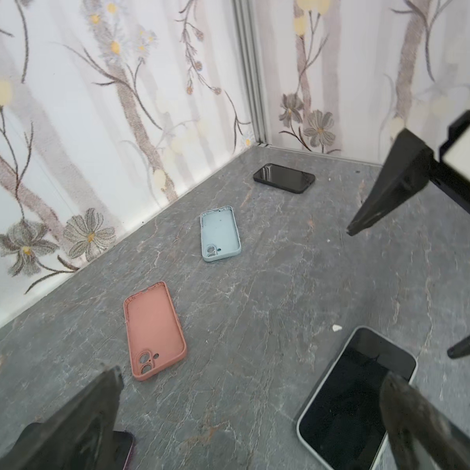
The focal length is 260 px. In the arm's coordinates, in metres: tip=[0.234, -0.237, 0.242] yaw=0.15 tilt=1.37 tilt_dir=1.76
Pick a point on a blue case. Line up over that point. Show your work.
Blue case: pixel (221, 240)
Spot straight below the gripper: below the picture
Offset right in the picture ≈ -0.091 m
Offset up in the picture ≈ 0.359 m
Picture right, in the arm's axes = (cos(yaw), sin(yaw)) = (cos(0.15), sin(0.15)) = (0.989, 0.149)
Picture up, in the arm's axes = (-sin(yaw), cos(yaw)) = (-0.149, 0.989)
Move = offset right × picture right + offset up × picture up = -0.091 × (0.989, 0.149) + 0.359 × (-0.149, 0.989) = (-0.143, 0.341) m
Goal = tip + move = (0.234, -0.237) + (-0.143, 0.341) = (0.091, 0.104) m
Distance to move = √((-0.143)² + 0.341²) = 0.370 m
Lined up to begin with (within 0.02 m)? 0.370 ≥ 0.02, so no
